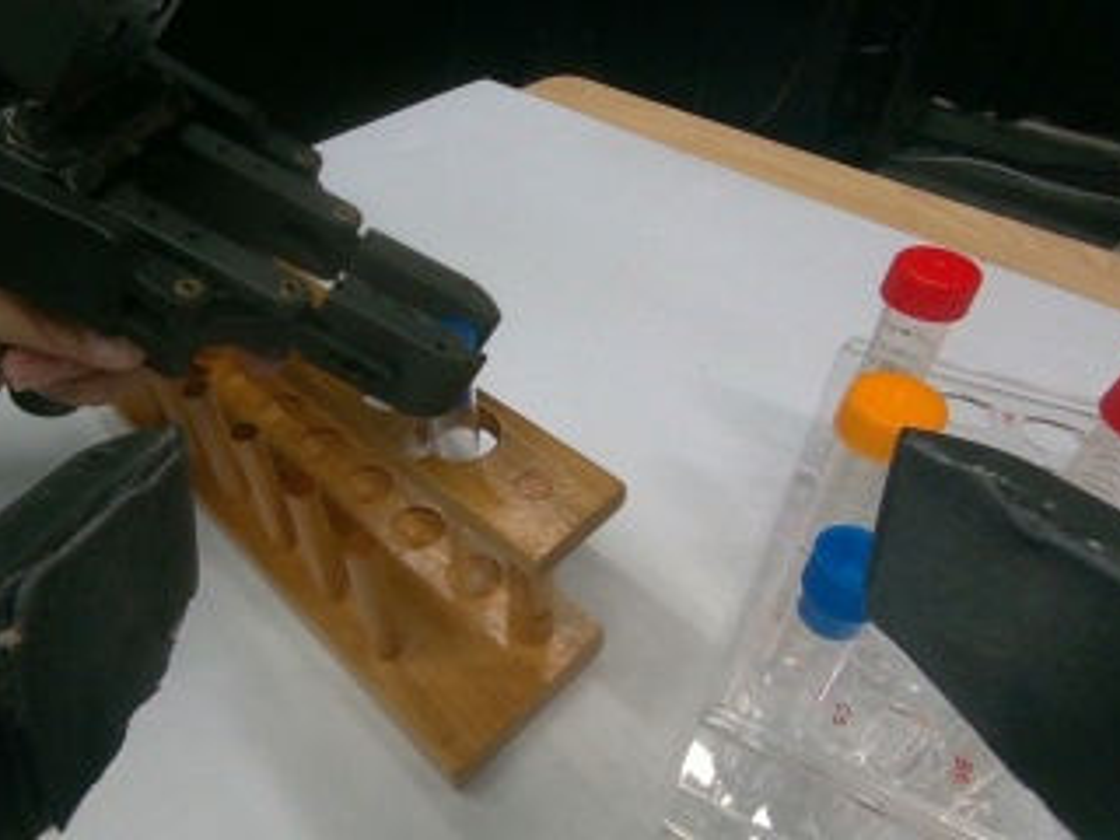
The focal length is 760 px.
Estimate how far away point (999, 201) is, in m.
1.65
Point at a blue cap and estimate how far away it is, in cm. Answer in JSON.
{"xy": [834, 579], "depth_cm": 14.1}
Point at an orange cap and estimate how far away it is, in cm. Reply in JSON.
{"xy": [890, 404], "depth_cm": 16.6}
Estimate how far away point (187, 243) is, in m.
0.16
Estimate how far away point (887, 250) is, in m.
0.43
